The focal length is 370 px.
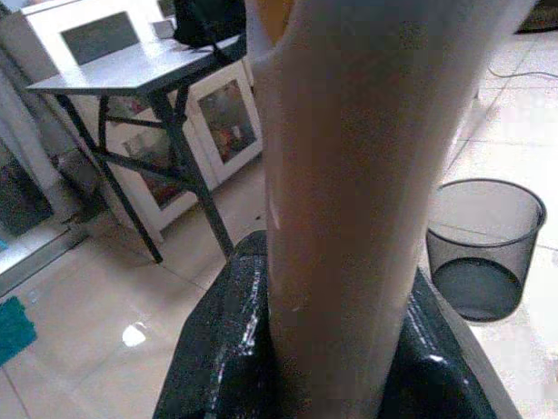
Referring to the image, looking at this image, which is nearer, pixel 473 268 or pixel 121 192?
pixel 473 268

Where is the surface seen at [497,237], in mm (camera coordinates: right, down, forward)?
(511, 66, 856)

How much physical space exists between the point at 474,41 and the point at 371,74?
0.056ft

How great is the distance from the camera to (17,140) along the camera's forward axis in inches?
50.61

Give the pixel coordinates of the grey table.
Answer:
[129, 73]

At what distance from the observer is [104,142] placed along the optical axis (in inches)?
41.66

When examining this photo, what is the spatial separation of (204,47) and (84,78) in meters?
0.298

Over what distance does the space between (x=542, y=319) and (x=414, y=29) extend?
3.185ft

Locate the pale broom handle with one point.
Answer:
(345, 173)

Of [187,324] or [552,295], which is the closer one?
[187,324]

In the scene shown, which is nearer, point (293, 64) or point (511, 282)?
point (293, 64)

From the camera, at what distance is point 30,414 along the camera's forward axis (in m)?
0.969

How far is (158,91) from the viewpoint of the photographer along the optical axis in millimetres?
644

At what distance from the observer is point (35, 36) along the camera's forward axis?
104.4 centimetres

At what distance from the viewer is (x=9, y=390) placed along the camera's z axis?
1.058m

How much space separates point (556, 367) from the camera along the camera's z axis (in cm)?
72.5

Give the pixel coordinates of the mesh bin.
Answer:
[482, 252]

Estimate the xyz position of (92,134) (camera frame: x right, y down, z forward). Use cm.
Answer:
(-57.5, -23.0, 115.0)

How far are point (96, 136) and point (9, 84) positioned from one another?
0.397 meters

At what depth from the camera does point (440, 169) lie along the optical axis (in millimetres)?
63
